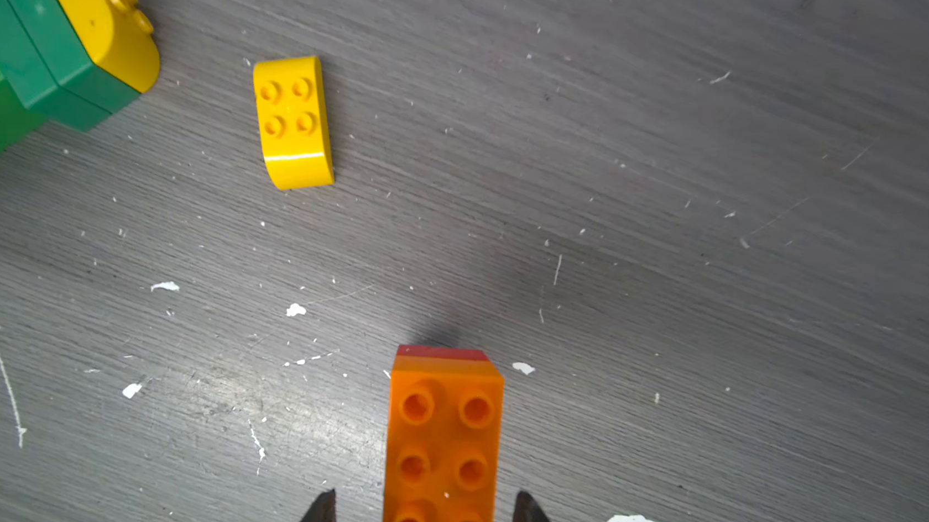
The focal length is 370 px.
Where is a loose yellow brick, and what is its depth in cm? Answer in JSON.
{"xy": [293, 122], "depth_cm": 18.7}
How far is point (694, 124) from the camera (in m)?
0.208
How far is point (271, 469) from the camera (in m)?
0.216
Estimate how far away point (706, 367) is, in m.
0.215
